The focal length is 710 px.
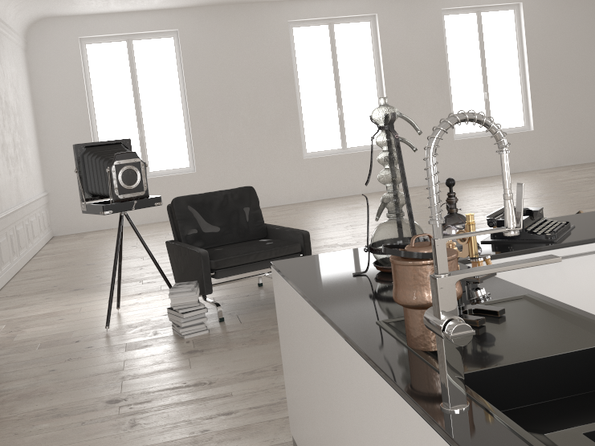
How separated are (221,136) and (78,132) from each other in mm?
2532

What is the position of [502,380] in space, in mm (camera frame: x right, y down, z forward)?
(467, 358, 1632)

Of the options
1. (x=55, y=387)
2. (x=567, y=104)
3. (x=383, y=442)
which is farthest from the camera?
(x=567, y=104)

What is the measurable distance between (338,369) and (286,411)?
5.76 ft

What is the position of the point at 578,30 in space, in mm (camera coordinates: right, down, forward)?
(5868, -4001, 14442)

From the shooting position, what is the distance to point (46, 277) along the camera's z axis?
864 cm

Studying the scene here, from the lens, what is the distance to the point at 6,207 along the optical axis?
918 cm

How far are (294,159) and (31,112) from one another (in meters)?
4.72

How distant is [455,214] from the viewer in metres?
2.79

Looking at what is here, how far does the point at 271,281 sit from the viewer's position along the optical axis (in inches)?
273

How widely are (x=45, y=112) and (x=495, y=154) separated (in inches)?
342

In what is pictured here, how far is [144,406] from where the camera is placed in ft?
13.4

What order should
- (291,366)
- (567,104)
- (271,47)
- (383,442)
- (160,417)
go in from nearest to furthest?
(383,442)
(291,366)
(160,417)
(271,47)
(567,104)

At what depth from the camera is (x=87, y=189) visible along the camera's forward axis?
6.06 meters

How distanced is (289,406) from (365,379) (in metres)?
1.45

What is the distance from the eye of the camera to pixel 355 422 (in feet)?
6.59

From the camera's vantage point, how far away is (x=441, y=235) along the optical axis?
1.37m

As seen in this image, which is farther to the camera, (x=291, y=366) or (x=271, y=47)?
(x=271, y=47)

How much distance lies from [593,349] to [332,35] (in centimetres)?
1249

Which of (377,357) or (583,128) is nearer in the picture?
(377,357)

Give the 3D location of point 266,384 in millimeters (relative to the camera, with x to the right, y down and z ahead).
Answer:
(-176, 934, 4199)

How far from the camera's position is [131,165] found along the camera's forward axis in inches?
228

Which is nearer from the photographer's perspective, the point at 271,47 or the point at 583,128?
the point at 271,47
